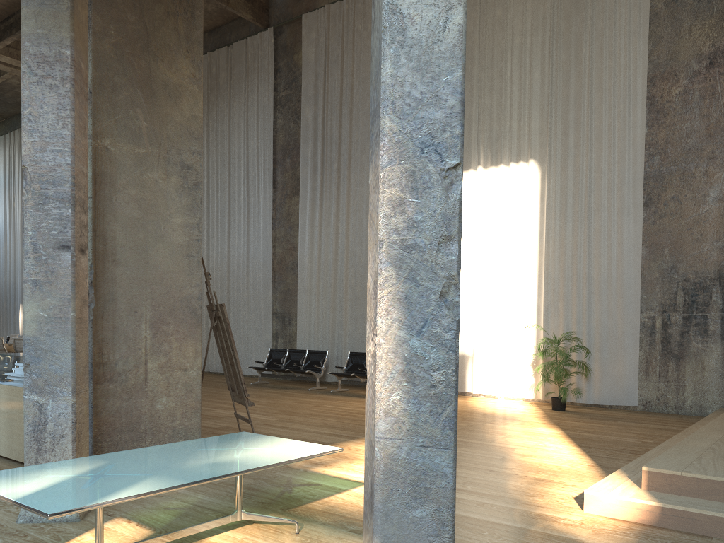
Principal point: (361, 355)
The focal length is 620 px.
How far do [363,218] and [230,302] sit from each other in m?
4.76

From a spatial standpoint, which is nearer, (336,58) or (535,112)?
(535,112)

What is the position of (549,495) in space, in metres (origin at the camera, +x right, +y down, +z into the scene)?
(1.50, 1.12, 4.96)

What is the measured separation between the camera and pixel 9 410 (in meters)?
5.85

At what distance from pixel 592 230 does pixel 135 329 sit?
8.25 meters

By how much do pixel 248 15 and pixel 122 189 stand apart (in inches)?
473

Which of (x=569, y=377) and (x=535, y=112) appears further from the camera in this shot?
(x=535, y=112)

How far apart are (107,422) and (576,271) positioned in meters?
8.42

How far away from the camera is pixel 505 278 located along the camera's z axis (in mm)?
11769

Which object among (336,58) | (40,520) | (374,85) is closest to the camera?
(374,85)

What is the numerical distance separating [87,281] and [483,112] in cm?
954

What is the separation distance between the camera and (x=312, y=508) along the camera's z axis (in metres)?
4.51

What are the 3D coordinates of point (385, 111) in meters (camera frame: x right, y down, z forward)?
(0.09, -0.92, 2.34)

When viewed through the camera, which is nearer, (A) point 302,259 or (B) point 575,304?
(B) point 575,304

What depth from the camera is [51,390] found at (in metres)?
4.09

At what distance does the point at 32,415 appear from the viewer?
4.09 metres

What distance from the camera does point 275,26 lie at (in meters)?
15.3

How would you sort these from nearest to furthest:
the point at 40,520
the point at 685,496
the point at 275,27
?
the point at 40,520
the point at 685,496
the point at 275,27

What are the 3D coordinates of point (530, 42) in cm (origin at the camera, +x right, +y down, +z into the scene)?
(307, -569, 1131)

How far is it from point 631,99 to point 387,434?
10.1 metres

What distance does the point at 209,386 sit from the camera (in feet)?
44.6

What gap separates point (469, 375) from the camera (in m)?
12.2

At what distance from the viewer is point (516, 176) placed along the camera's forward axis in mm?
11536
